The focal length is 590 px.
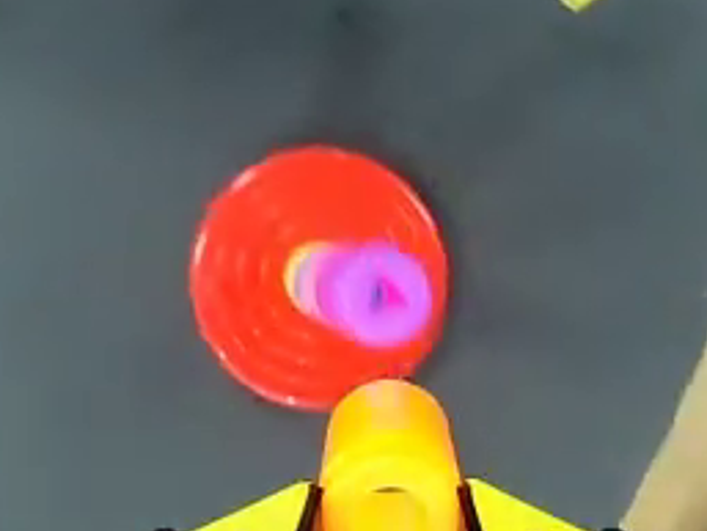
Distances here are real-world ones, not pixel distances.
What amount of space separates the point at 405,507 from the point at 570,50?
40.2cm

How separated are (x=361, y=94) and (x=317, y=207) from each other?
0.089 m

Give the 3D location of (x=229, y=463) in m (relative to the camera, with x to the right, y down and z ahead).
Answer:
(-0.088, 0.137, 0.385)

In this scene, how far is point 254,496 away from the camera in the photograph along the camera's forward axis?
388 millimetres

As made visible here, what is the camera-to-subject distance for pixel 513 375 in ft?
1.347

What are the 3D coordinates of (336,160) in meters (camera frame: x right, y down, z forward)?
(-0.011, -0.067, 0.371)

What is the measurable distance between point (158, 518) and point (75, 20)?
36.4 centimetres

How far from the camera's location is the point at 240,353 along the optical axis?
1.200 ft

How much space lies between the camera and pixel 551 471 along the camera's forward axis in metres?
0.416

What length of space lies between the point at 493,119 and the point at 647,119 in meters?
0.137

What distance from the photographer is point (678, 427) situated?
3.941 ft

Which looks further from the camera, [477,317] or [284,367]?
[477,317]

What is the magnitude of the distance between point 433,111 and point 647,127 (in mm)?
181

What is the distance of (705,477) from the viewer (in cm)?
121.3

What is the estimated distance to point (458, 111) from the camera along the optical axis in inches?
15.77

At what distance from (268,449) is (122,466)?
0.108 meters

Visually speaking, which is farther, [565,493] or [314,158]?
[565,493]

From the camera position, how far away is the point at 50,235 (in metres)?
0.368

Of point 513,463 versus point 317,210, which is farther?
point 513,463

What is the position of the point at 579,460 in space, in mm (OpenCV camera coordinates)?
(176, 156, 419)

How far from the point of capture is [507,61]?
0.404 metres
